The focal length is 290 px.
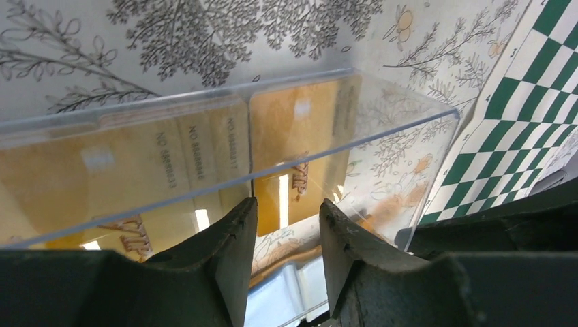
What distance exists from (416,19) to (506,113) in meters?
0.184

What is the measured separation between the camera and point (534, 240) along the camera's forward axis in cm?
12.4

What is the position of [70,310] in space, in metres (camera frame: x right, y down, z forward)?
(-0.023, 0.015, 0.030)

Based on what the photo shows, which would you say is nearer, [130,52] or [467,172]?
[130,52]

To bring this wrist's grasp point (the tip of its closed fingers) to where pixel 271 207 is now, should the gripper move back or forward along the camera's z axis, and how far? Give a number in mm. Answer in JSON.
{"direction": "forward", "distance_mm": 26}

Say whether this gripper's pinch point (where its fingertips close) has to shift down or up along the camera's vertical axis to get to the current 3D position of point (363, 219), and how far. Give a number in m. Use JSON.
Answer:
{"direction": "down", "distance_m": 0.026}

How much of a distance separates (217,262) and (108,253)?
39 millimetres

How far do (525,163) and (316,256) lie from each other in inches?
13.95

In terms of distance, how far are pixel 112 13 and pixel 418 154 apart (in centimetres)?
22.3

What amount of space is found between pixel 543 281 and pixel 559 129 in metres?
0.495

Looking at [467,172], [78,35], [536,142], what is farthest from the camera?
[536,142]

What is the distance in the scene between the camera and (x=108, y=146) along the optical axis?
11.2 cm

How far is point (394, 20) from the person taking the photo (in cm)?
15.4

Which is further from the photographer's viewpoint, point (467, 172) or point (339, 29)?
point (467, 172)

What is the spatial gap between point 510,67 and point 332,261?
9.68 inches

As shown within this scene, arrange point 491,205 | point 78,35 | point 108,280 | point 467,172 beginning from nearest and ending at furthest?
point 108,280
point 78,35
point 467,172
point 491,205

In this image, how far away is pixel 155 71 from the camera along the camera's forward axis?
0.109 metres

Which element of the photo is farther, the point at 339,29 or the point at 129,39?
the point at 339,29

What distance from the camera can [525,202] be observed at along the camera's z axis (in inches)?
5.03

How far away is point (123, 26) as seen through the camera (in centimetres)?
9.7

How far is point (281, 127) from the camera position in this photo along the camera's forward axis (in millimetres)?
149

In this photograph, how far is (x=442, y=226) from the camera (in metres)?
0.147

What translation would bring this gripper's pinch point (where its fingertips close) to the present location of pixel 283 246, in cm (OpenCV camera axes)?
(-0.3, 3.9, 6.1)

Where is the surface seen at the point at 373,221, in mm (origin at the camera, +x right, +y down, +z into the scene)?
(73, 48, 259)

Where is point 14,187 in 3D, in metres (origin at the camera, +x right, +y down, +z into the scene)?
(-0.097, 0.007, 0.102)

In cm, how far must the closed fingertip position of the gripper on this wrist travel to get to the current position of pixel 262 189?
2.0

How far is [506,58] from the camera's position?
0.229m
